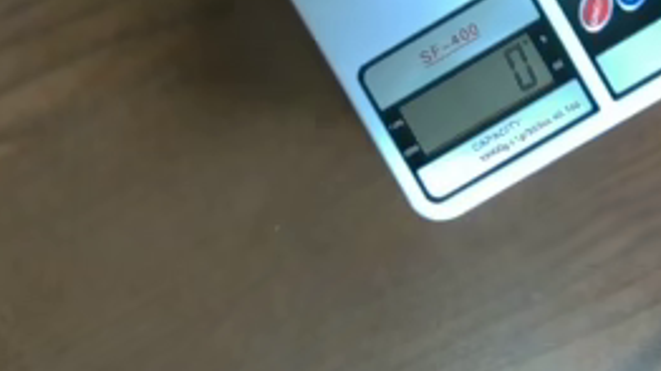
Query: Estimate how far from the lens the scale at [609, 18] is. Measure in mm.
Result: 282
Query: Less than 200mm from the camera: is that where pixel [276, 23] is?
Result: Nope
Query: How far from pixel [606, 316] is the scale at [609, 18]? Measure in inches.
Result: 4.1
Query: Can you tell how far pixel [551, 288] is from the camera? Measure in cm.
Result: 29.3
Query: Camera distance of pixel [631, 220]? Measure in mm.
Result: 291
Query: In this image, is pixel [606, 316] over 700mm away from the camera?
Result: Nope
